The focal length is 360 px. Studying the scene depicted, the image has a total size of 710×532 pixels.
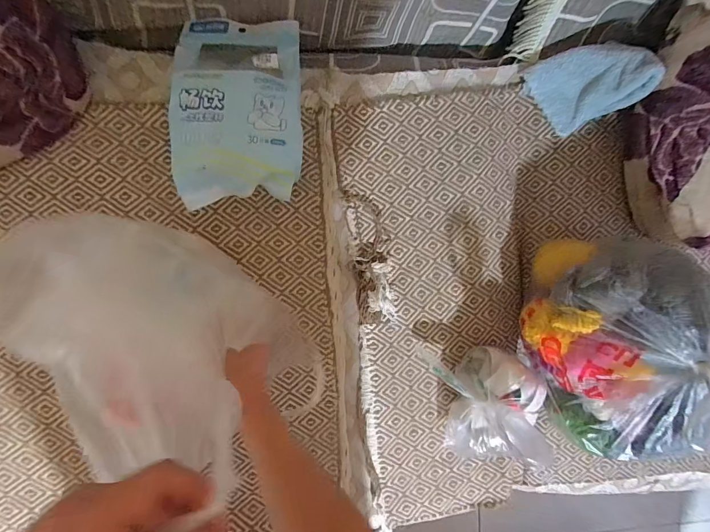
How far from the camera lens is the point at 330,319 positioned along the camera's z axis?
503mm

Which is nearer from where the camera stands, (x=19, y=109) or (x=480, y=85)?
(x=19, y=109)

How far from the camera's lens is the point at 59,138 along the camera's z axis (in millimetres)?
444

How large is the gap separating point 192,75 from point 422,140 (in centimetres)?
30.4

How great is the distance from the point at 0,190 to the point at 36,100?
0.428 feet

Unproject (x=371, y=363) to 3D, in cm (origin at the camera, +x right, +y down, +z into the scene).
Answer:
(2.3, 14.1, 51.0)

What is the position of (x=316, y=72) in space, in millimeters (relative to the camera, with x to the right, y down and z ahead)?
(-52, -262, 481)

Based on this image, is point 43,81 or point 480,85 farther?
point 480,85

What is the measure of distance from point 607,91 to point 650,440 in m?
0.441

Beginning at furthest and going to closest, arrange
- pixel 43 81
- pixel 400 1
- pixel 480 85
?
pixel 480 85 → pixel 400 1 → pixel 43 81

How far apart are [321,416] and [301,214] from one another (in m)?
0.285

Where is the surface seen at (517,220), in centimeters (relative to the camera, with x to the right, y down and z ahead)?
(24.7, -6.9, 54.0)

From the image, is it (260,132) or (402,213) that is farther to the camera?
(402,213)

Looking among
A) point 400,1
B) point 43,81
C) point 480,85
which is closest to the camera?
point 43,81

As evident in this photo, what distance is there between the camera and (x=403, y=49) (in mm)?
544

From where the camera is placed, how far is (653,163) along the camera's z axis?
0.456 m

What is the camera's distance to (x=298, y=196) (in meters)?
0.491

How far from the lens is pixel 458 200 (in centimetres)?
51.5

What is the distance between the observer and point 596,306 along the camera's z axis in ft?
1.333

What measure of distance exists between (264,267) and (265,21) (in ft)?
1.069

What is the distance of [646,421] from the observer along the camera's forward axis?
42.7 centimetres

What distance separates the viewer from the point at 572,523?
50.22 inches

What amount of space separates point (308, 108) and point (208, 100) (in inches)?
5.17
